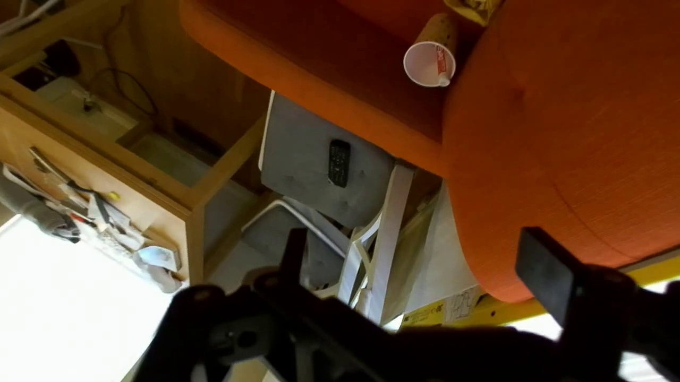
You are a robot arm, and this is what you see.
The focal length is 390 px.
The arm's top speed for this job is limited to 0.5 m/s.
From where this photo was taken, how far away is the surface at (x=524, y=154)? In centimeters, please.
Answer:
~47.3 cm
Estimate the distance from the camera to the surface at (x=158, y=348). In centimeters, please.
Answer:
~8.8 cm
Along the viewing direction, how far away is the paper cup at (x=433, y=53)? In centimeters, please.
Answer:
~66.6 cm
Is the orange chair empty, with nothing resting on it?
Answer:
No, it isn't empty.
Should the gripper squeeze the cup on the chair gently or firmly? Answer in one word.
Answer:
Gently
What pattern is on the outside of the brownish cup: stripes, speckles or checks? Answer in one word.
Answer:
Speckles
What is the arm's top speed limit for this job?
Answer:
0.5 m/s
